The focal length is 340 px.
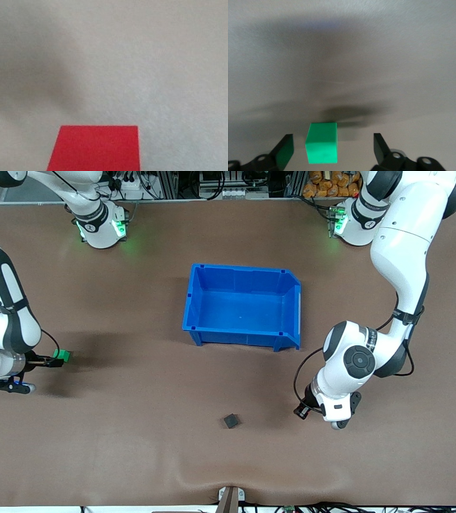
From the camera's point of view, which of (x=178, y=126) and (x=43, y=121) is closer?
(x=43, y=121)

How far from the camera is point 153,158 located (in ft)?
0.767

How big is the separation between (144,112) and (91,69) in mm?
46

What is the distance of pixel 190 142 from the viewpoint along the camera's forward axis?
237mm

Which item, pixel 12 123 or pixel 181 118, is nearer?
pixel 12 123

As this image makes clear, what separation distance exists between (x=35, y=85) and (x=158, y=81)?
0.078 metres

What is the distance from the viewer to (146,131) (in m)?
0.228

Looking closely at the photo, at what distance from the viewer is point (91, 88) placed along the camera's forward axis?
212 millimetres

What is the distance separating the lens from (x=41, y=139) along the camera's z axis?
214 mm

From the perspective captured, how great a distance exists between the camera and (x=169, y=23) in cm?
21.3

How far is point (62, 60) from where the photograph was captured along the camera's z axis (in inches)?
8.06

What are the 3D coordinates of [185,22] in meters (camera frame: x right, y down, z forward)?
(0.046, -0.040, 0.215)

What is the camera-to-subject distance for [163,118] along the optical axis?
0.227 metres

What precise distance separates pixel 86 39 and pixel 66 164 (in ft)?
0.311

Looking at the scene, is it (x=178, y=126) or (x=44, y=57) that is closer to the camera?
(x=44, y=57)

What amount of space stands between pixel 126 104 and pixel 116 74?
21mm

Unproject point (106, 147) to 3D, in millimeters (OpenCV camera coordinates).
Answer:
(-3, 26, 140)

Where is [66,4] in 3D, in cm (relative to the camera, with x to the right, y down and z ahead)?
(-2.8, -4.8, 19.8)

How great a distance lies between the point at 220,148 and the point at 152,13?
0.111 metres

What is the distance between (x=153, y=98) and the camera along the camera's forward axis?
22.3 cm

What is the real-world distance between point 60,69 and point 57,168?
0.089 m
